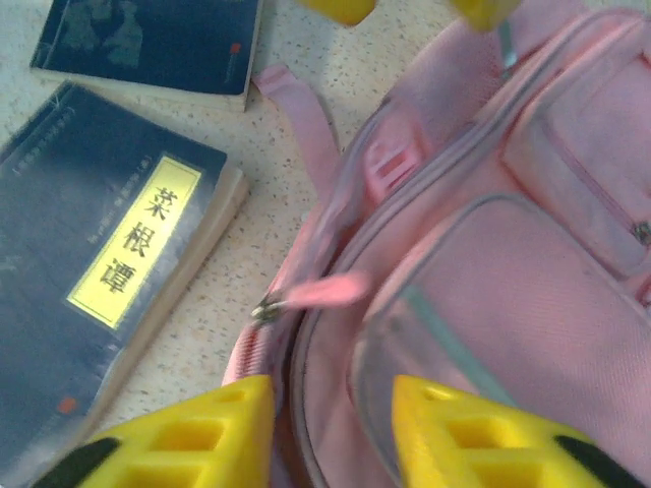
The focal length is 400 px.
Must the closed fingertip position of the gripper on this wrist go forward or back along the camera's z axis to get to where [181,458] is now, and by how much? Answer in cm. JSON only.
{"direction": "back", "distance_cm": 3.4}

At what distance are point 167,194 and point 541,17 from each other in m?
0.249

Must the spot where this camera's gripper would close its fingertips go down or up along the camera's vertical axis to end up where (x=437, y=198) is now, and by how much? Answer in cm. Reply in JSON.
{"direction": "up", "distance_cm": 6.0}

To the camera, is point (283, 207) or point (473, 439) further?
point (283, 207)

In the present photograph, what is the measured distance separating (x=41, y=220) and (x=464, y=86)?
24.9 cm

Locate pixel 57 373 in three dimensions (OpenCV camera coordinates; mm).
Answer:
(-136, 63, 199)

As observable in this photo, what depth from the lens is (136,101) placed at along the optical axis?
0.252 meters

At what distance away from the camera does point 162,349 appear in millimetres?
219

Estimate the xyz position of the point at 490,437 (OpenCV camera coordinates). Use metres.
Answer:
(0.030, 0.034, 0.072)

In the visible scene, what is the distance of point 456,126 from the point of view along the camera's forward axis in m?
0.221

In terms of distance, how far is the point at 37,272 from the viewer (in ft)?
0.684

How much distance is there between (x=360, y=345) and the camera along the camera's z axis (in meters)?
0.177

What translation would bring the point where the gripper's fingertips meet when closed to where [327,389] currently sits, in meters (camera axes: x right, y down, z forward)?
(-0.001, 0.028, 0.084)

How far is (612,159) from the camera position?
0.759 feet

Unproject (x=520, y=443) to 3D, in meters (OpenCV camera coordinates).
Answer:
(0.030, 0.031, 0.062)

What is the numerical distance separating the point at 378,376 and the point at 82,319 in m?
0.152

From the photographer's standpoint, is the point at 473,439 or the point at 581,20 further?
the point at 581,20

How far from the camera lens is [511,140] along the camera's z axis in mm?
220

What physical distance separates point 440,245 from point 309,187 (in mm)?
98

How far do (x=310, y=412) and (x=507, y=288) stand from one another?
0.361 feet

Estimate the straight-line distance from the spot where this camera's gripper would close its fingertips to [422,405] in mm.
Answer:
26

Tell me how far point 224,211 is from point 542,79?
0.202 metres

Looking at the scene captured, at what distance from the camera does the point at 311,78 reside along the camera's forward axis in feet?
0.901

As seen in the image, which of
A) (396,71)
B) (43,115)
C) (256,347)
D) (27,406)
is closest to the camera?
(256,347)

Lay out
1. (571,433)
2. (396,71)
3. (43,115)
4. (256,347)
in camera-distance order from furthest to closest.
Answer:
(396,71) → (43,115) → (256,347) → (571,433)

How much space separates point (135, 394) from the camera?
0.211 metres
